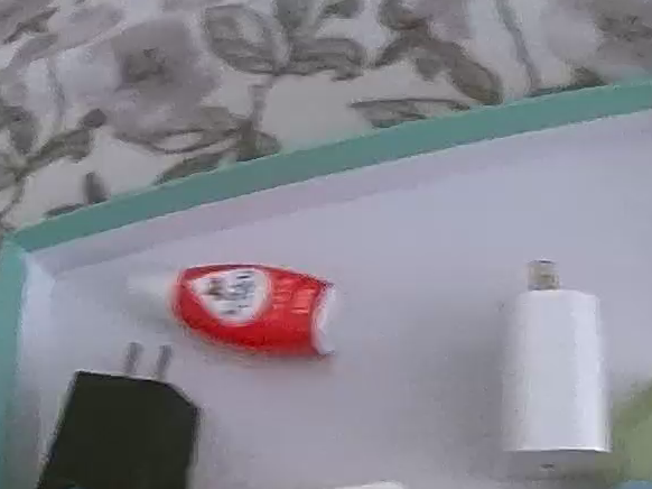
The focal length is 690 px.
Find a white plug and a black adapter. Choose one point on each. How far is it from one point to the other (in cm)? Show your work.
White plug: at (558, 402), depth ~ 15.8 cm
Black adapter: at (122, 442), depth ~ 19.0 cm
Gap across the image ~ 11.9 cm
Depth gap = 19.0 - 15.8 = 3.2 cm
Total distance = sqrt(gap across the image**2 + depth gap**2) = sqrt(11.9**2 + 3.2**2) = 12.3 cm
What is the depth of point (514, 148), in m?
0.230
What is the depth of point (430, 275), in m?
0.225
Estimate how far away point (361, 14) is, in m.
0.278
